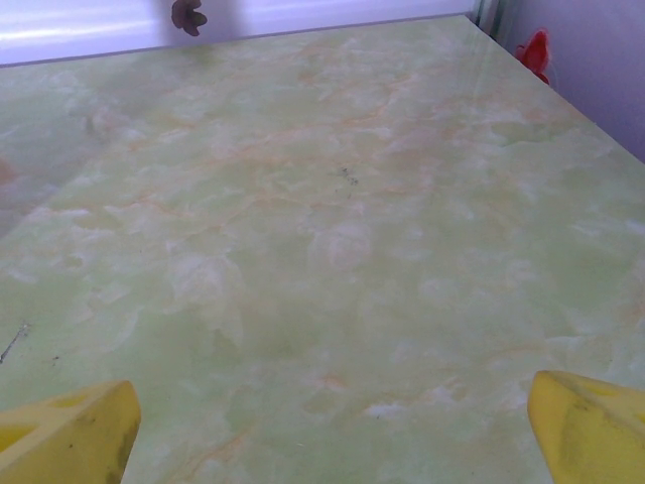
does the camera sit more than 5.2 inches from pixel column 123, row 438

no

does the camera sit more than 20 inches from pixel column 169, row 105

no

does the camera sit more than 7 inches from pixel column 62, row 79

yes

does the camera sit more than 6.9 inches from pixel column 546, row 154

yes

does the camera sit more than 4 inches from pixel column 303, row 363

yes

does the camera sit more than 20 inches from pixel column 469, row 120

no

